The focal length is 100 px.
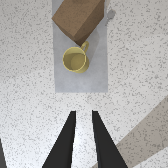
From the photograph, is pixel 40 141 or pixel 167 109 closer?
pixel 167 109

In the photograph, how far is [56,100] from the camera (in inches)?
16.01

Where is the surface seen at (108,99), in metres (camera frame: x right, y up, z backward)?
(0.092, -0.059, -0.367)

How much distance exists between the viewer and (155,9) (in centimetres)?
32.9

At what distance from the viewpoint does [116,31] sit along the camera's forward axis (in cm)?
35.4

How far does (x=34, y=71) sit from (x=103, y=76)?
0.991 feet

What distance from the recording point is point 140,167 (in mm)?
354

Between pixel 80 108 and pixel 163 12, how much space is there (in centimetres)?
43.8

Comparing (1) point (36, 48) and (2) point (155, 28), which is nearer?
(2) point (155, 28)

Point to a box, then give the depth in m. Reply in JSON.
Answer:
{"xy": [79, 18], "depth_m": 0.281}

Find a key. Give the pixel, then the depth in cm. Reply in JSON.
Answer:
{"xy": [110, 16], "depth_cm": 35.1}

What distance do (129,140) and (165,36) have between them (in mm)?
379

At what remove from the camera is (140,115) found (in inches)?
13.73

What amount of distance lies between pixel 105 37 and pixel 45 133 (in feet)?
1.55

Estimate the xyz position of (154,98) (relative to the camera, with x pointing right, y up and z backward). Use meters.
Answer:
(0.241, -0.051, -0.339)

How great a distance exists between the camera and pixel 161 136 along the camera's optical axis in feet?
1.11

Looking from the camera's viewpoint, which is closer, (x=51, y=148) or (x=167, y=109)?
(x=167, y=109)

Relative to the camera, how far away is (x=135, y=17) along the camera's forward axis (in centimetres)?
34.1

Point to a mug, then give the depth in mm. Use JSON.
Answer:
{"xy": [76, 59], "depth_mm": 379}

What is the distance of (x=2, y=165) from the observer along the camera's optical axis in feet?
4.05
